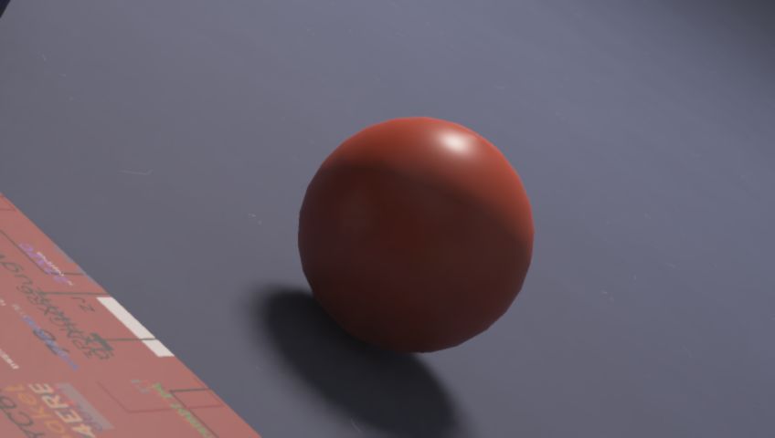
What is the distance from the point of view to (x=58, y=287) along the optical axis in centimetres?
32.6

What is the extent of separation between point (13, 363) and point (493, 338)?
10.15 inches

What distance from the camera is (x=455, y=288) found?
44.8cm

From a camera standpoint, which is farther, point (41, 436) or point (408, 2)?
point (408, 2)

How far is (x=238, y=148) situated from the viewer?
559 millimetres

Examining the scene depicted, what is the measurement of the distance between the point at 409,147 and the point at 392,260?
0.090 ft

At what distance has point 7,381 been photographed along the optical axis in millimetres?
286

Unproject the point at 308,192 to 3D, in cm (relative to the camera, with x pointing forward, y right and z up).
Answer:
(46.5, -1.9, 0.6)

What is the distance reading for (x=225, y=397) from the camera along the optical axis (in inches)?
15.76

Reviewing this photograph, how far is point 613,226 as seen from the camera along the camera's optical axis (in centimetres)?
74.0

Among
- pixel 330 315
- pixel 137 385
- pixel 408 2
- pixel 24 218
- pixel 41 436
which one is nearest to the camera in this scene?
pixel 41 436

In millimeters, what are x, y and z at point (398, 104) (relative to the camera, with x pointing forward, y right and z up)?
(719, 4, 42)

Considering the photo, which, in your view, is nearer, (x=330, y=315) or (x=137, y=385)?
(x=137, y=385)

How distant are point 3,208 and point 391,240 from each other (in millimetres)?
123

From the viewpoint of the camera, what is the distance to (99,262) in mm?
426

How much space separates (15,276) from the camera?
1.049ft

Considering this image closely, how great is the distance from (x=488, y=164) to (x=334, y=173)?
36 millimetres
